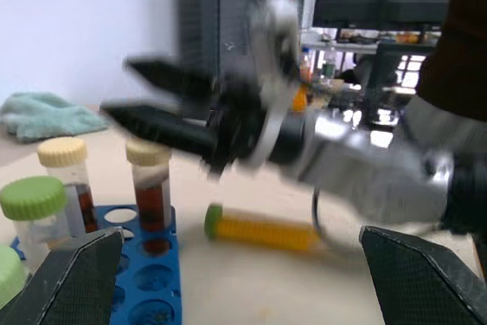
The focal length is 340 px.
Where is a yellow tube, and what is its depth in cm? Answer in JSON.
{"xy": [236, 225], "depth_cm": 33.4}
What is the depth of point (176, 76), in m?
0.27
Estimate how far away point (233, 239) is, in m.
0.34
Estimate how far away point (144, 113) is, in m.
0.23
